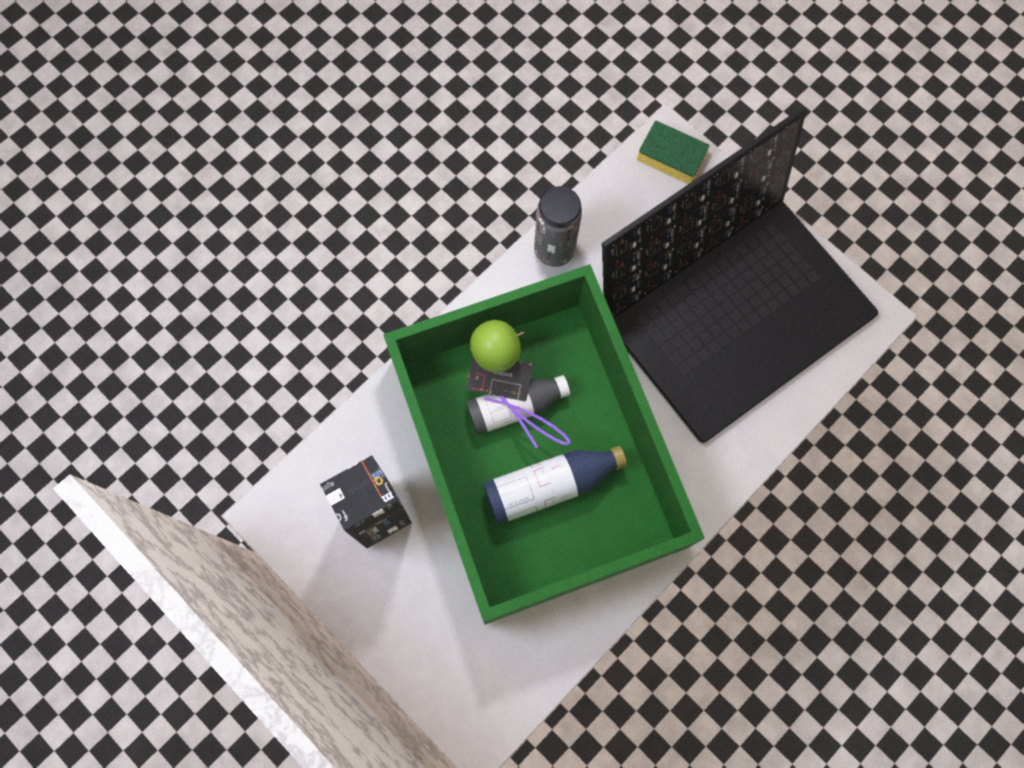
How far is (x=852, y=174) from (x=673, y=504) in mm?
1319

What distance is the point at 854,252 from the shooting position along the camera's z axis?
221.2 cm

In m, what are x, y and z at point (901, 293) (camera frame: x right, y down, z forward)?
(0.880, -0.205, 2.185)

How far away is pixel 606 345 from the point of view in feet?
4.410

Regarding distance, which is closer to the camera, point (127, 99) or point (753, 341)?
point (753, 341)

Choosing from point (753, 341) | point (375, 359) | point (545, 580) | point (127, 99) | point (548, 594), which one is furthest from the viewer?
point (127, 99)

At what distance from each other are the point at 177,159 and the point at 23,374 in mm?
597

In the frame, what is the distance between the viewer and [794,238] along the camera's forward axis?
4.795ft

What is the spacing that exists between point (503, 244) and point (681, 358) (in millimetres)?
890

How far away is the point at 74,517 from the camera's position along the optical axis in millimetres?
2031

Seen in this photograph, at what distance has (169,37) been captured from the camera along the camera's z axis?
2348 mm

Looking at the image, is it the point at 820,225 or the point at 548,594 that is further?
the point at 820,225

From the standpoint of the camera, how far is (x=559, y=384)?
136.3 centimetres

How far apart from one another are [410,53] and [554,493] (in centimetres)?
143.6

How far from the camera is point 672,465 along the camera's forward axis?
1.255m

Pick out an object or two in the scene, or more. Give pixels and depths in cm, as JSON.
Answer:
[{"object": "card", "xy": [501, 381], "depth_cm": 134.6}, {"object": "laptop", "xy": [729, 287], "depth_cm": 143.8}]

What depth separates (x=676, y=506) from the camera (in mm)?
1264

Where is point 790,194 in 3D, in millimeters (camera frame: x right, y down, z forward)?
(648, -441, 2250)
